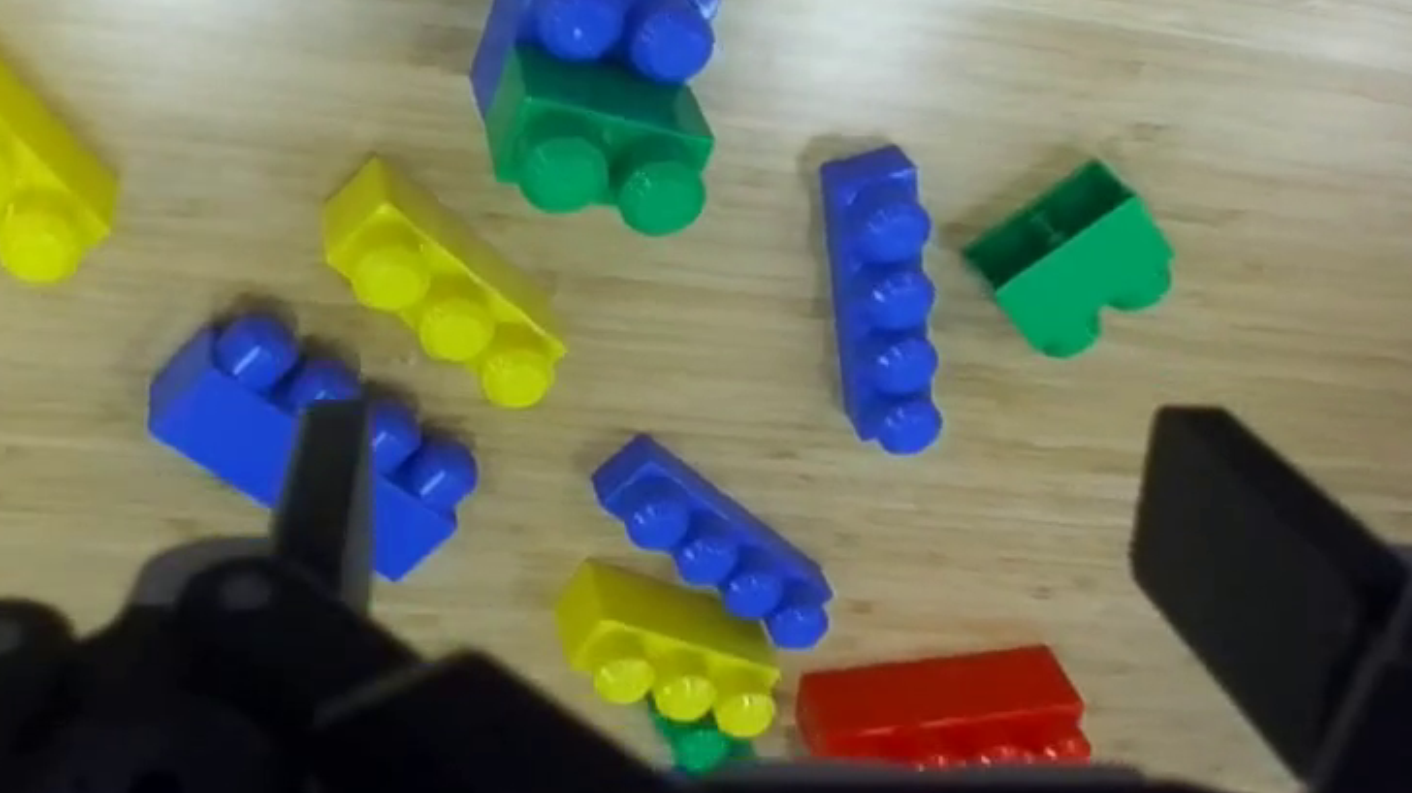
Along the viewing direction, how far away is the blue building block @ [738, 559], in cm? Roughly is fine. 61 cm
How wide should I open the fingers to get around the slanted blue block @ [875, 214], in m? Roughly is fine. 0.04 m
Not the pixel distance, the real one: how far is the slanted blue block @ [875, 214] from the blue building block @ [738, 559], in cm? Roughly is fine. 17 cm
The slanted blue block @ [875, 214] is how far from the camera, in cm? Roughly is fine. 52 cm
